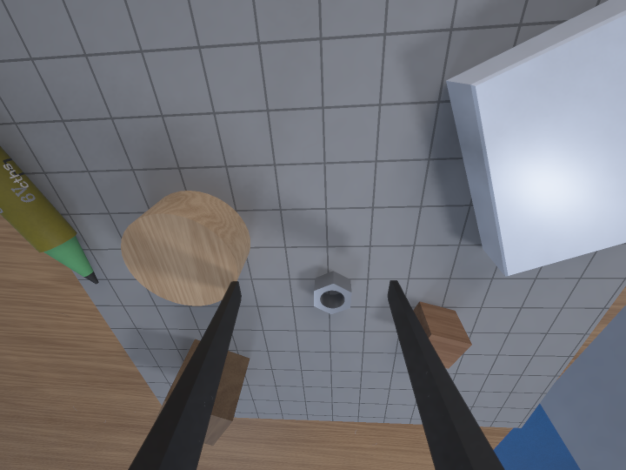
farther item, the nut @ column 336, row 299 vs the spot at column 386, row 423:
The spot at column 386, row 423
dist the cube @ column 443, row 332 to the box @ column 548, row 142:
9 cm
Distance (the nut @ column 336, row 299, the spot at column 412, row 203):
7 cm
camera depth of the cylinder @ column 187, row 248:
11 cm
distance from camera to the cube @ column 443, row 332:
14 cm
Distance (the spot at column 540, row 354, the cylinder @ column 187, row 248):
21 cm
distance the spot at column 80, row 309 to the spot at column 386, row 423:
24 cm
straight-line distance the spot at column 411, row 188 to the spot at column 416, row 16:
6 cm
